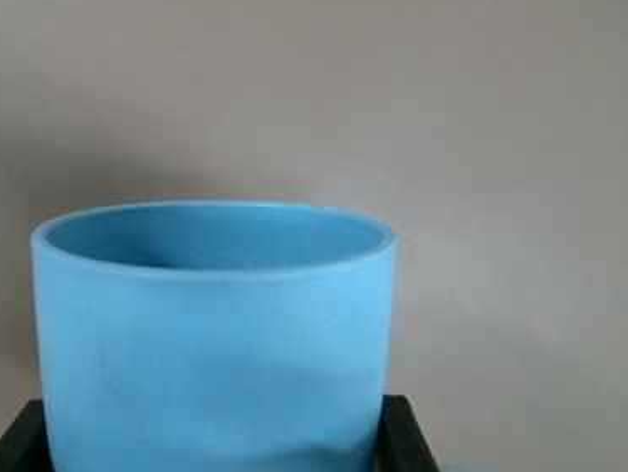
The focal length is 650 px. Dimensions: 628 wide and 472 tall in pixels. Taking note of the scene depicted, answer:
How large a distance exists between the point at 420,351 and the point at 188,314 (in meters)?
0.241

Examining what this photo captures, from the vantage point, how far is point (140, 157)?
12.52 inches

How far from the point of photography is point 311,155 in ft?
1.071

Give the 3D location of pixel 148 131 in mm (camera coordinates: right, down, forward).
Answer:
(-83, -52, 318)

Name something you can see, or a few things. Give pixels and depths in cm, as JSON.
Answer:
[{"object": "cup", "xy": [215, 383], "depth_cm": 11.5}]

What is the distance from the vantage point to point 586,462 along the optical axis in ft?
1.134

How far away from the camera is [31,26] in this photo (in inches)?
12.20

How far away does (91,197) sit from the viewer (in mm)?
316

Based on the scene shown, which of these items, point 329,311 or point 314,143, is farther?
point 314,143

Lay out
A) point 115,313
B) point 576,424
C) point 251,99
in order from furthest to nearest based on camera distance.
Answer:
point 576,424
point 251,99
point 115,313

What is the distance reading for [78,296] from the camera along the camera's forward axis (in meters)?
0.115

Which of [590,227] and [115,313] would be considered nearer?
[115,313]

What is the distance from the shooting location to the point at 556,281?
341mm

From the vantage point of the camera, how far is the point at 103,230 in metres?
0.170

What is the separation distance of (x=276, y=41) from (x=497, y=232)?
5.83 inches

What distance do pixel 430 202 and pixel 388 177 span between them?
0.97 inches

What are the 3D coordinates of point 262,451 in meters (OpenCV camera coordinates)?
(-0.010, 0.039, 0.122)

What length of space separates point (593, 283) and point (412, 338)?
0.317 feet
